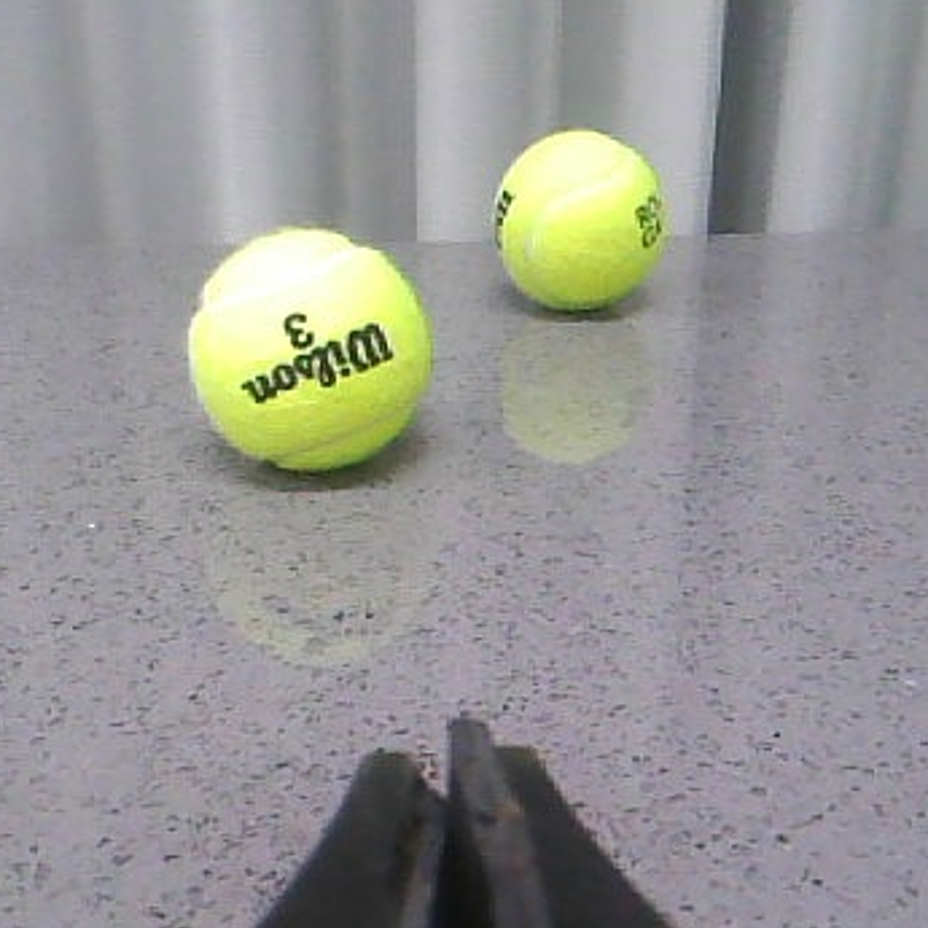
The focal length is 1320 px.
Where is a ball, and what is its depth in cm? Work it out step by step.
Position in the image: (307, 348)
Endpoints: (189, 351), (431, 351)
Span in pixels = 431 - 189 = 242 px
Physical span ≈ 6.7 cm
Depth = focal length × physical span / span in pixels = 1320 × 6.7 / 242 = 36.5 cm
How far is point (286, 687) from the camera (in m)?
0.279
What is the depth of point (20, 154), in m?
0.625
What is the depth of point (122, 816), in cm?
24.1
